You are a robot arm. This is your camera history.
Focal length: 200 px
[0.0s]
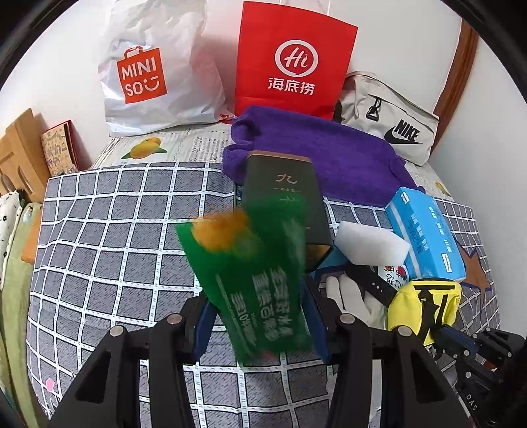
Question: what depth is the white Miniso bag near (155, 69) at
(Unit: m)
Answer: 0.209

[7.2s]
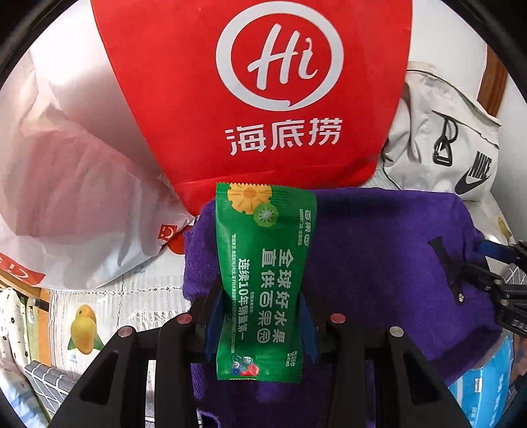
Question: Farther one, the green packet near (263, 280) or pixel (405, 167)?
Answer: pixel (405, 167)

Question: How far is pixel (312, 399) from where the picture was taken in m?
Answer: 0.115

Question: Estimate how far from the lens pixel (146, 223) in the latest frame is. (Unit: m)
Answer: 0.181

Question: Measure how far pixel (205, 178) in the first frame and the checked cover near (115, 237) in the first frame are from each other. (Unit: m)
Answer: 0.138

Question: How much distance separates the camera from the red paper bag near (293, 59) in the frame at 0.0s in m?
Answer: 0.286

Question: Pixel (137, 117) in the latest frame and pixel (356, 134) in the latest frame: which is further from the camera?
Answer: pixel (356, 134) in the latest frame

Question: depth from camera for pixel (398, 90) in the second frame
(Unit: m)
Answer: 0.112

